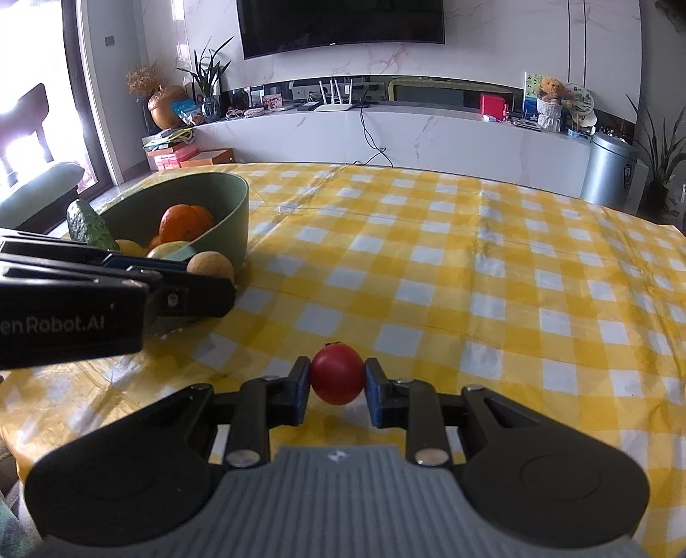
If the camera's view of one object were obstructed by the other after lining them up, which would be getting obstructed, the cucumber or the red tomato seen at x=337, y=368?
the cucumber
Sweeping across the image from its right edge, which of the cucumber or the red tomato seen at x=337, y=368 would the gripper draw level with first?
the red tomato
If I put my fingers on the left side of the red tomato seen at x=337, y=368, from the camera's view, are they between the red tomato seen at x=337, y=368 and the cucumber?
yes
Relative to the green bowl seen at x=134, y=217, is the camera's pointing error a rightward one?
yes
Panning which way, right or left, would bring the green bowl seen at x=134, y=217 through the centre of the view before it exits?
left
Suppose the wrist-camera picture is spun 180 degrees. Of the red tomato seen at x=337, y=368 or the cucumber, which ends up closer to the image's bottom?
the cucumber
